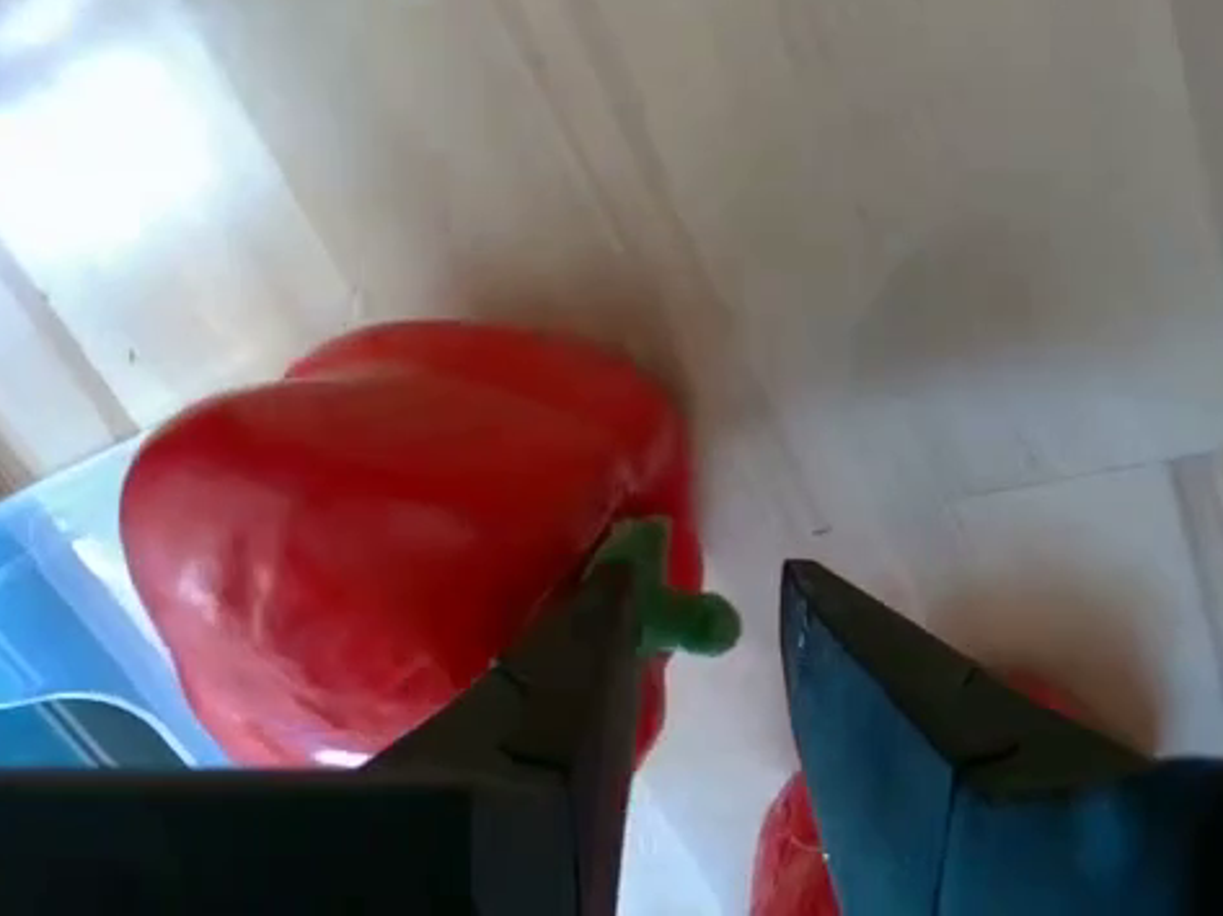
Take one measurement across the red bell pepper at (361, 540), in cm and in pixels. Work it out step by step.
Real size: about 8.2 cm
Edge pixels: (161, 641), (665, 389)
Size in the image = sqrt((665 - 161)^2 + (641 - 389)^2) = 563 px
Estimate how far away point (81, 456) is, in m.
0.228
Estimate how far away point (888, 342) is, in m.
0.128
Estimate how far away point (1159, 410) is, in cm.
11.8
